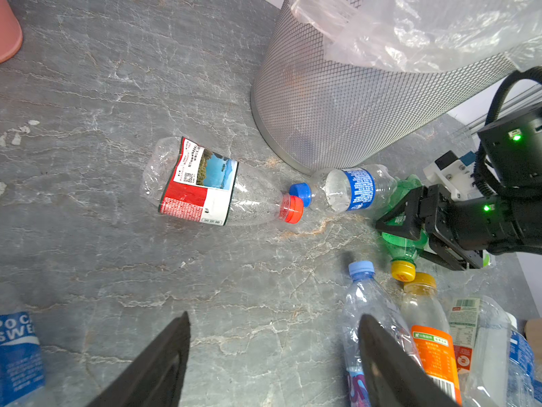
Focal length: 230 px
right or left: where does the blue label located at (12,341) have to go to get to the blue-capped bottle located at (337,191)? right
Would getting the blue label to the blue-capped bottle involve moving it closer to the camera or farther from the camera? farther
If the robot picked up the blue-capped bottle and carried it over to the blue label, would it move up or down in the image? down
